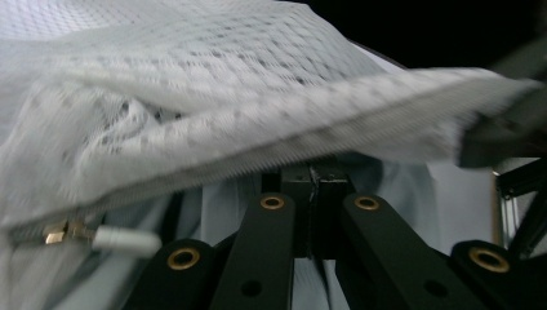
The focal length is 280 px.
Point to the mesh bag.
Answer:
[213, 84]

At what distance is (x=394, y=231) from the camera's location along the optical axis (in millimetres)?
64

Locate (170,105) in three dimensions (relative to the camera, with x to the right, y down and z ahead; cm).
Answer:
(-3.8, -1.8, 10.3)

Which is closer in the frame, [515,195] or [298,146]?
[298,146]

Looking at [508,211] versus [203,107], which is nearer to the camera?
[203,107]

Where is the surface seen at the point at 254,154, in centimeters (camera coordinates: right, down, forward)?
(-0.6, 0.0, 8.8)

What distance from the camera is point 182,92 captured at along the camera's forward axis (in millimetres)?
103

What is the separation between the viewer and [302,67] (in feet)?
0.369

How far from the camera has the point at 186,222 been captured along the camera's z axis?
16.6cm

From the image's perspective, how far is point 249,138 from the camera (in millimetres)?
86

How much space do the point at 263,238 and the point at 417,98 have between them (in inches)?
2.27

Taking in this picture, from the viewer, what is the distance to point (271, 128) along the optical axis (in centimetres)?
8.5

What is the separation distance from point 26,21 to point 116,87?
0.150 m

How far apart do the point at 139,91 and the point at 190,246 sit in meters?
0.070

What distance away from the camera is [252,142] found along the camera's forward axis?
8.6 centimetres

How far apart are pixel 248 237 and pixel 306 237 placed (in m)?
0.031

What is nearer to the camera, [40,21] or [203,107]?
[203,107]

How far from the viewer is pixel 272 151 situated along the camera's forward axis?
3.49 inches
